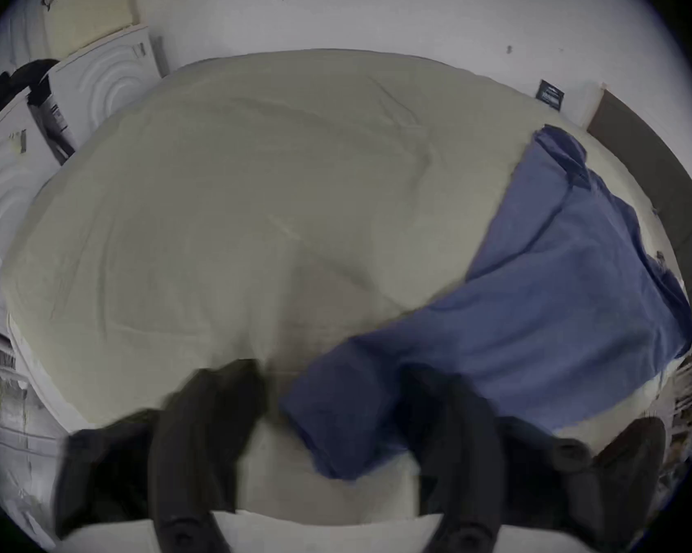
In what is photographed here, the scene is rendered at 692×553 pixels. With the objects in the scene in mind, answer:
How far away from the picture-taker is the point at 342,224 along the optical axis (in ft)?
0.489

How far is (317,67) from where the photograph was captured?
1.160ft

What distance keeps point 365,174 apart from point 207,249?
13.2 centimetres

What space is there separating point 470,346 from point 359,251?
11.0cm

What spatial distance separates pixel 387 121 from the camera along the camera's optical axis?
0.725ft

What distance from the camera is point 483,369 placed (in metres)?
0.151

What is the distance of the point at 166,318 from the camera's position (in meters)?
0.116

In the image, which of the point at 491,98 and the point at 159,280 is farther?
the point at 491,98

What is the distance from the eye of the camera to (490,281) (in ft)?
0.523

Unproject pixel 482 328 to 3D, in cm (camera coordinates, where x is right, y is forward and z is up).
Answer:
(10.5, 15.6, -4.0)

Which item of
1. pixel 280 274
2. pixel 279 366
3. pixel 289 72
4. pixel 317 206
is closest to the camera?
pixel 279 366

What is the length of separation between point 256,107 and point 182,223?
8.16 inches

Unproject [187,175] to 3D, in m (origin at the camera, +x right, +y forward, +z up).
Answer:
(-0.151, 0.172, 0.097)

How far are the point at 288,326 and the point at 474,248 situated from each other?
5.28 inches

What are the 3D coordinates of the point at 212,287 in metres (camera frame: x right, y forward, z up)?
(-0.081, 0.126, -0.007)

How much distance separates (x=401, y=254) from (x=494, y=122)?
34.0 centimetres

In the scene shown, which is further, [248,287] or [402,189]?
[402,189]

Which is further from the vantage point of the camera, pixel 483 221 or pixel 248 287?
pixel 483 221

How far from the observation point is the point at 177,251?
135 mm

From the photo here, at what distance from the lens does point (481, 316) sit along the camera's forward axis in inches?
6.20

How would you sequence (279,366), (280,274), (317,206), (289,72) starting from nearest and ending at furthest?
(279,366)
(280,274)
(317,206)
(289,72)

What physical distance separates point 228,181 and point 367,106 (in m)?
0.199

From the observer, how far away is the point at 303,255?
0.455 ft
